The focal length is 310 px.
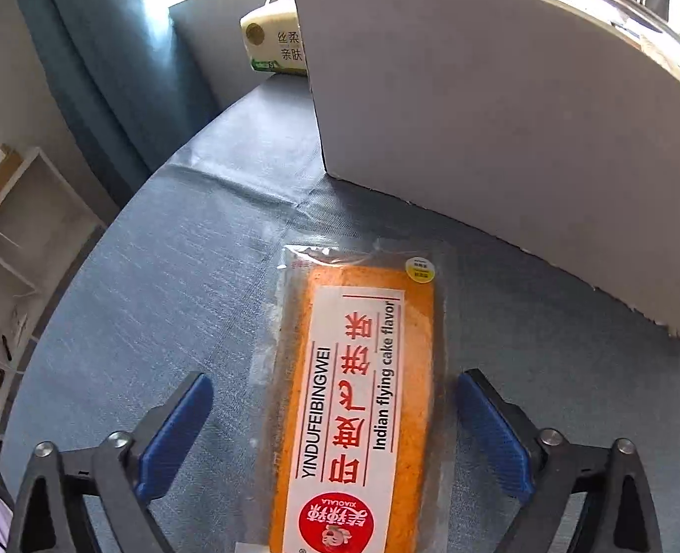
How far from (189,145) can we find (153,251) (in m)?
0.111

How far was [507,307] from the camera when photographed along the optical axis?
0.128m

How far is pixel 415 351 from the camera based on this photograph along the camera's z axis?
0.379 ft

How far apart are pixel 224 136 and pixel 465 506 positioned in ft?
0.921

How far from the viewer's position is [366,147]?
0.145 metres

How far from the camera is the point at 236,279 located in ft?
0.486

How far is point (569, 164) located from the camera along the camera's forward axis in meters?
0.090

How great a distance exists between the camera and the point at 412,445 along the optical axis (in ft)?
0.319

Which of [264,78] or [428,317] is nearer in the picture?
[428,317]

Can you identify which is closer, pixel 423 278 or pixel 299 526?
pixel 299 526

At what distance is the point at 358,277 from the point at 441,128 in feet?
0.247

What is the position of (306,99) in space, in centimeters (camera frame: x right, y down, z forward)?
(-2.8, -15.4, 23.4)

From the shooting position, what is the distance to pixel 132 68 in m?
0.308

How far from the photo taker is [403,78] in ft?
0.335

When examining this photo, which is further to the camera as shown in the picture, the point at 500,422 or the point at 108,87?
the point at 108,87

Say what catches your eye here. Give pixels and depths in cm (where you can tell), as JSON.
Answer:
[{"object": "white shelf", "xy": [4, 242]}, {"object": "blue tablecloth", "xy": [162, 268], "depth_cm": 15.7}, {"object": "white cardboard box", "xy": [511, 133], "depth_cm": 9.6}, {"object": "orange snack packet", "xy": [355, 412], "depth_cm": 10.5}]

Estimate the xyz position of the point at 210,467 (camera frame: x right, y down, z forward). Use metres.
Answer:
(-0.055, 0.081, 0.104)

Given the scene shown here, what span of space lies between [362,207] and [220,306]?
90mm
